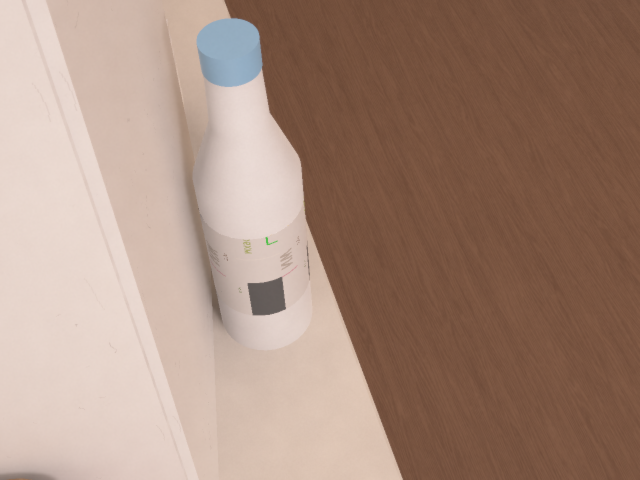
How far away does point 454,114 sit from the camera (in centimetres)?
179.7

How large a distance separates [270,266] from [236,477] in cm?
12.7

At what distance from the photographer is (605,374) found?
4.753 feet

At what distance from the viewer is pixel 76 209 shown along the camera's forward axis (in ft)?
1.000

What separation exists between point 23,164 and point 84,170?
1.8 centimetres

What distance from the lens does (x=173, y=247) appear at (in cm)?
46.5

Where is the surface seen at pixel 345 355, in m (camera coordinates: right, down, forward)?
(0.016, 0.074, 0.620)

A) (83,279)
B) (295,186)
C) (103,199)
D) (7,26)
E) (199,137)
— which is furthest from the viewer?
(199,137)

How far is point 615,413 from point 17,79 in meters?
1.289

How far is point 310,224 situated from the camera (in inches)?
64.89

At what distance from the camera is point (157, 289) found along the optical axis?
39.6cm

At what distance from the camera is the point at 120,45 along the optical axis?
0.364m

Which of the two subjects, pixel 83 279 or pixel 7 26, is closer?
pixel 7 26

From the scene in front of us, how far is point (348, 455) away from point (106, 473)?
0.571 ft

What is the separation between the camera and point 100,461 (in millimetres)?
439

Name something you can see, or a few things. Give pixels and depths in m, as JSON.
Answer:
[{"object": "bottle", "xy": [250, 196], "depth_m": 0.512}]

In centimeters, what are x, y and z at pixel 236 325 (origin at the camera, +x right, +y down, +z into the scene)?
(-5.2, 5.4, 61.2)

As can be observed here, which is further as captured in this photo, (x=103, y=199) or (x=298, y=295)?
(x=298, y=295)
